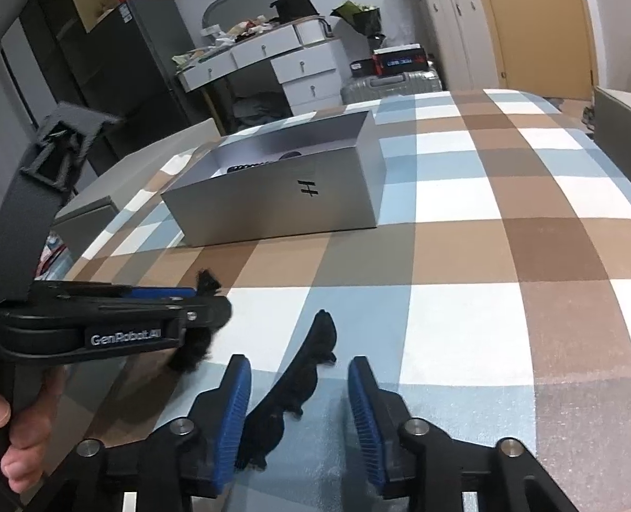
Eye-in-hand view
depth from camera for point (191, 236)
[A] 107.6 cm
[B] 56.1 cm
[C] 29.2 cm
[D] 15.2 cm
=> [C] 29.2 cm
Could you work out the distance between point (499, 406) and point (58, 74)?
[A] 1194.9 cm
[B] 497.9 cm
[C] 321.4 cm
[D] 771.3 cm
=> [C] 321.4 cm
Calculate the distance from point (191, 236) to point (456, 275).
[A] 34.8 cm
[B] 23.4 cm
=> [B] 23.4 cm
